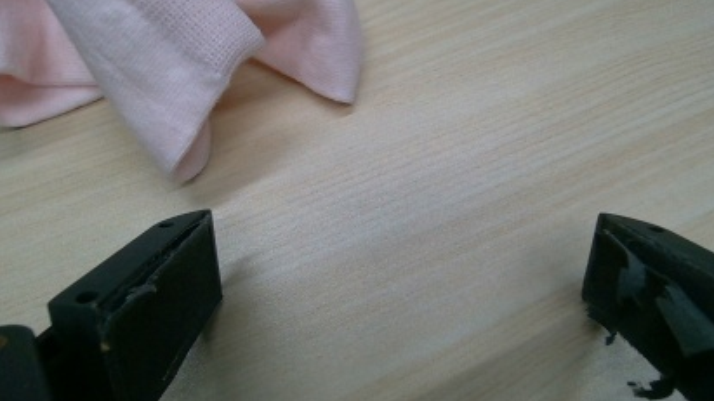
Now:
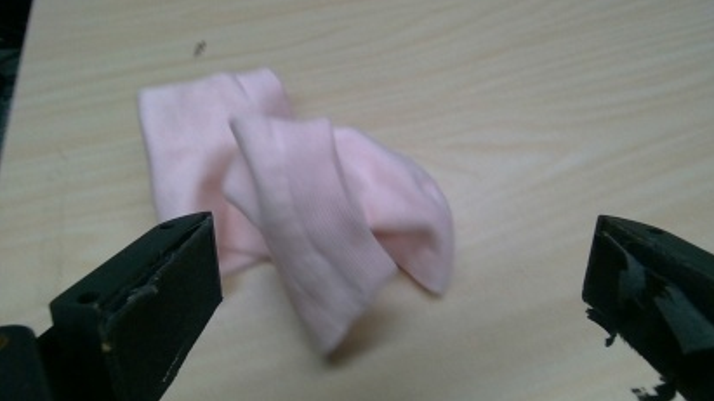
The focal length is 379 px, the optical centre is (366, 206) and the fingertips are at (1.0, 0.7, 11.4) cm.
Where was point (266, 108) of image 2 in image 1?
out of view
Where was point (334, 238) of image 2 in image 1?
out of view
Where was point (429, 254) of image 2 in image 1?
[325, 41]
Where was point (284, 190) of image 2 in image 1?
out of view
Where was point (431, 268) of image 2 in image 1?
[331, 63]
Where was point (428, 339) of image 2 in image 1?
[333, 158]
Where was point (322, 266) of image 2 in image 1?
[135, 23]
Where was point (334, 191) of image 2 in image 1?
out of view
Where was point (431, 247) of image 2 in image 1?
[325, 28]
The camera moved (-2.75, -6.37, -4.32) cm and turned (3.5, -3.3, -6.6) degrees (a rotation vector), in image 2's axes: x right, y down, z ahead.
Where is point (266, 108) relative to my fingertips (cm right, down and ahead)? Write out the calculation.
Same point in image 1: out of view, so can't triangulate
Depth by eye ≈ 17.7 cm
Right of the camera = (x - centre x) · depth / focal length = (266 - 366) · 17.7 / 379 = -4.7 cm
Down from the camera = (y - centre y) · depth / focal length = (108 - 206) · 17.7 / 379 = -4.6 cm
Offset = (right, down, depth) - fingertips = (-4.7, -4.6, 17.7) - (1.0, 0.7, 11.4) = (-5.7, -5.3, 6.3) cm
Between the fingers? no
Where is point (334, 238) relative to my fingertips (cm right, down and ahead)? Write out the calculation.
Same point in image 1: out of view, so can't triangulate
Depth by eye ≈ 13.3 cm
Right of the camera = (x - centre x) · depth / focal length = (334 - 366) · 13.3 / 379 = -1.1 cm
Down from the camera = (y - centre y) · depth / focal length = (238 - 206) · 13.3 / 379 = 1.1 cm
Offset = (right, down, depth) - fingertips = (-1.1, 1.1, 13.3) - (1.0, 0.7, 11.4) = (-2.1, 0.4, 1.9) cm
Between the fingers? no
